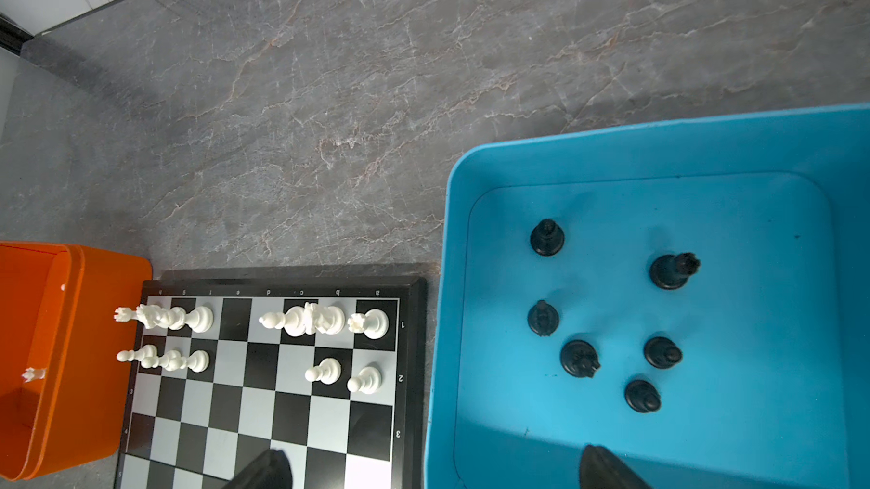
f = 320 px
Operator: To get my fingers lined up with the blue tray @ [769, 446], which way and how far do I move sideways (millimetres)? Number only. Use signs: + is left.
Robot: -163
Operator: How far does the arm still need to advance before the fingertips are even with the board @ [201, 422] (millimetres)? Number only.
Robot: 120
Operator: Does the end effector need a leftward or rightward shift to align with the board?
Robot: left
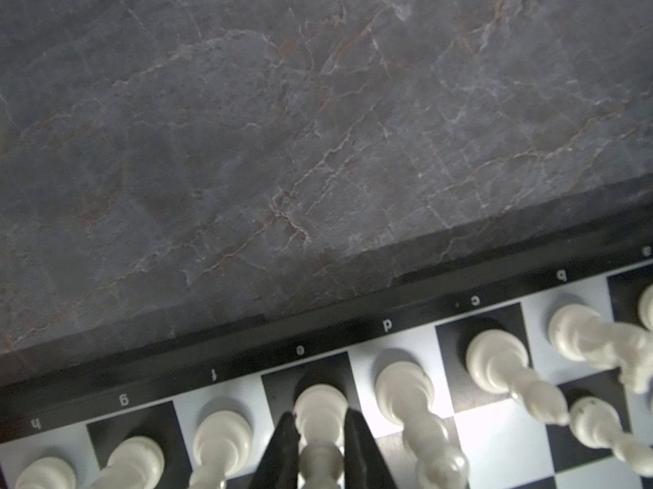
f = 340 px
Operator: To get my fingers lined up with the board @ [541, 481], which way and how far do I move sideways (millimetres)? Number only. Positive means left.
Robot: -81
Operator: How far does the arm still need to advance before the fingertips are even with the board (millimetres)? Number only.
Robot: 11
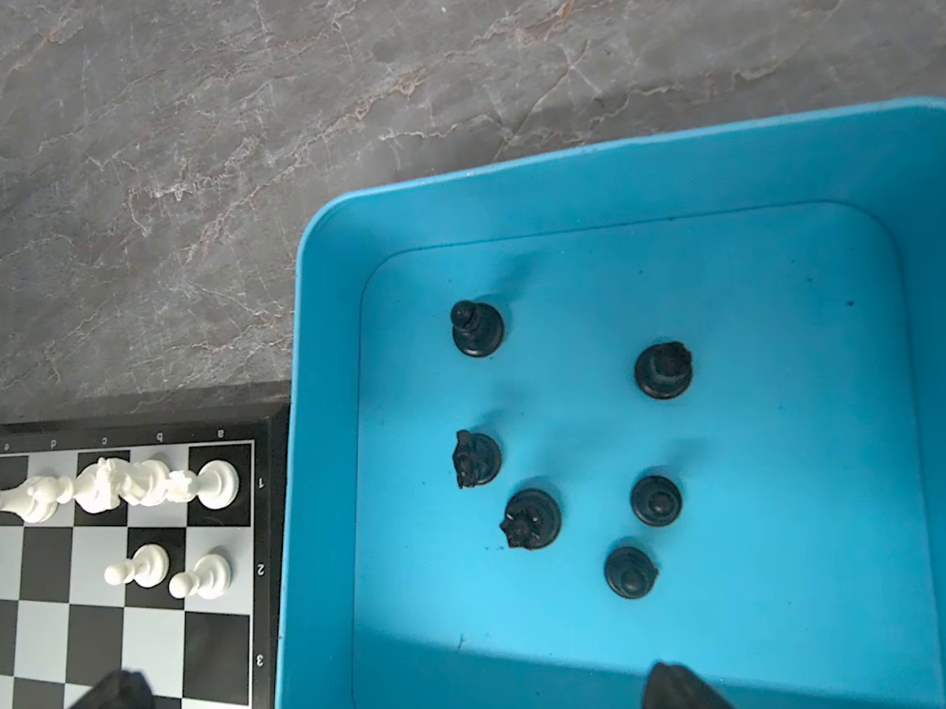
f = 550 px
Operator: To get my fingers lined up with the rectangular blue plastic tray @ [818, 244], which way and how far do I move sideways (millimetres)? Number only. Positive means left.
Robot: -139
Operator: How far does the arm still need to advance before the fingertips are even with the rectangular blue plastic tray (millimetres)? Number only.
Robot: 114
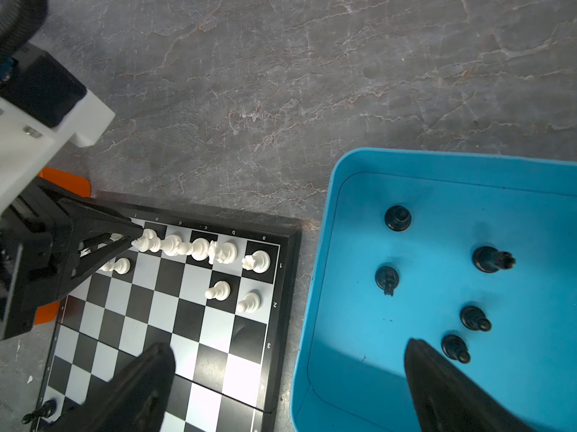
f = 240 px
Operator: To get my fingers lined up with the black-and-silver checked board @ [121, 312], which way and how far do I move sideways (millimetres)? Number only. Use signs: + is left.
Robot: +173
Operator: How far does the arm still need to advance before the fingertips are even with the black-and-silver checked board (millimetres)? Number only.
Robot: 125
